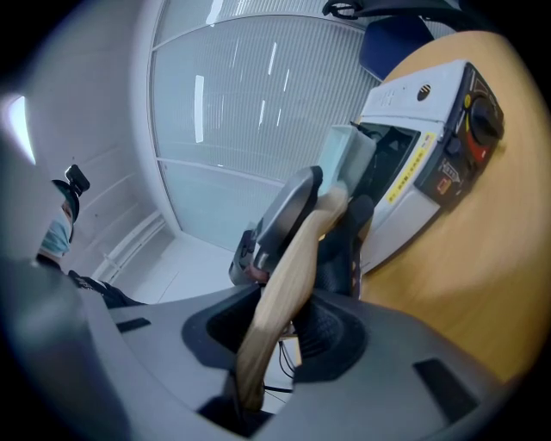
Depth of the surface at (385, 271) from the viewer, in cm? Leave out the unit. 16
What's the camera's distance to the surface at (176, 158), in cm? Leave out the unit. 95
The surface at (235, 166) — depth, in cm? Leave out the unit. 89
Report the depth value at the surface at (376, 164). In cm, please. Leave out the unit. 14
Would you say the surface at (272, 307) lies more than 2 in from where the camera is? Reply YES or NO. YES.
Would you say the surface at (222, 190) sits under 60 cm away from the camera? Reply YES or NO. NO.
